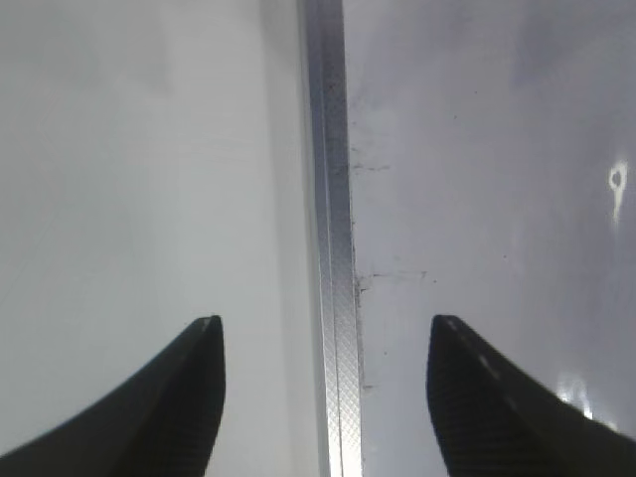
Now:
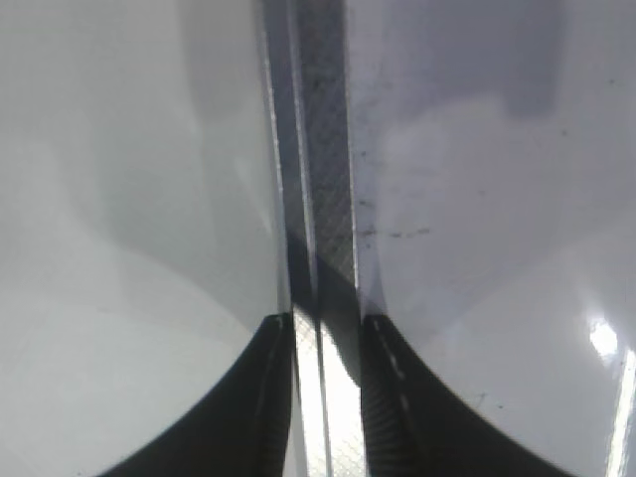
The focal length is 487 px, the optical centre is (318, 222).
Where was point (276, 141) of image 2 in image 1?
[310, 122]
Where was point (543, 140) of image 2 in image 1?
[444, 128]
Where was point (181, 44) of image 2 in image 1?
[267, 74]
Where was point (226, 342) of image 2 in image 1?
[276, 239]
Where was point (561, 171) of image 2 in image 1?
[456, 145]
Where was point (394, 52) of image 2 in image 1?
[368, 81]
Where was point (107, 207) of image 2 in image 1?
[222, 154]
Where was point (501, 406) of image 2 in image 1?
[435, 287]
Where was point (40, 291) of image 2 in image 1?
[180, 200]
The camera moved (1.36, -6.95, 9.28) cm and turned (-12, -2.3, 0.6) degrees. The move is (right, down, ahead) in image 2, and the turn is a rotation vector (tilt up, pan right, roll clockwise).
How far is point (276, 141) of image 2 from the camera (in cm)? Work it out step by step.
Match in image 1: (310, 122)
Lens distortion: small
Corrected for the turn = (310, 122) rotated by (12, 2.3, -0.6) degrees = (328, 9)
Disparity in y = 9 - 141 = -132 px
Pixels from centre = 9 - 222 = -213 px
Depth = (focal length * move down - pixels from centre * move ahead) / disparity = (487 * (-6.95) - (-213) * 9.28) / (-132) = (-3384.65 - (-1976.64)) / (-132) = -1408.01 / (-132) = 10.7 cm
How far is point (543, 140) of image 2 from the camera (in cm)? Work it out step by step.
Match in image 1: (444, 128)
Lens distortion: small
Corrected for the turn = (444, 128) rotated by (12, 2.3, -0.6) degrees = (473, 13)
Disparity in y = 13 - 140 = -127 px
Pixels from centre = 13 - 222 = -209 px
Depth = (focal length * move down - pixels from centre * move ahead) / disparity = (487 * (-6.95) - (-209) * 9.28) / (-127) = (-3384.65 - (-1939.52)) / (-127) = -1445.13 / (-127) = 11.4 cm
